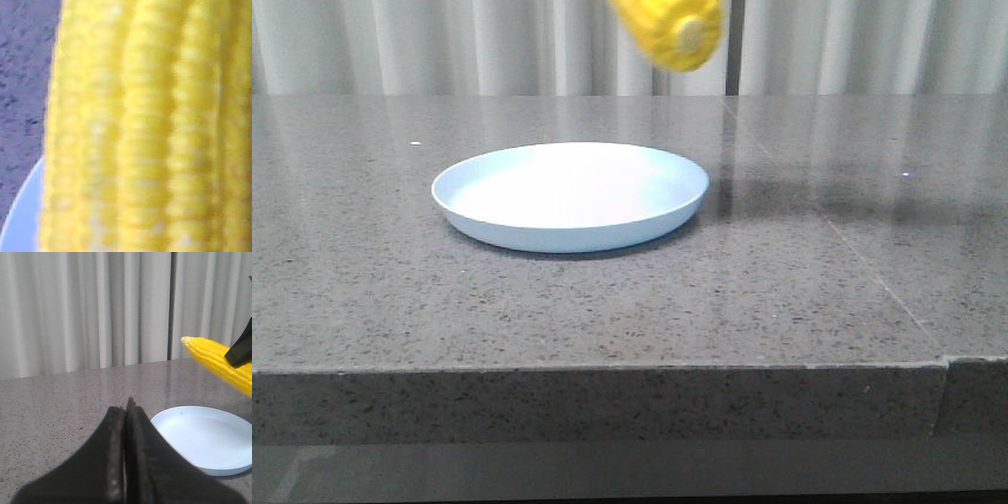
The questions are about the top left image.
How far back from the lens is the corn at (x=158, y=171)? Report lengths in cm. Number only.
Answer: 10.9
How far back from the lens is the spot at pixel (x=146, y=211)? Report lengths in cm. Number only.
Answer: 10.7
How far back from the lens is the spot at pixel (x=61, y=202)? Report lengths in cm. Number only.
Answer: 11.6
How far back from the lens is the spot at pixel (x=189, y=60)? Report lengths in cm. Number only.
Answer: 11.3
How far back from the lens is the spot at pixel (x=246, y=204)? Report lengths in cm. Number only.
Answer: 11.4
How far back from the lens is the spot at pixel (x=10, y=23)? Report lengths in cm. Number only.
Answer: 36.0
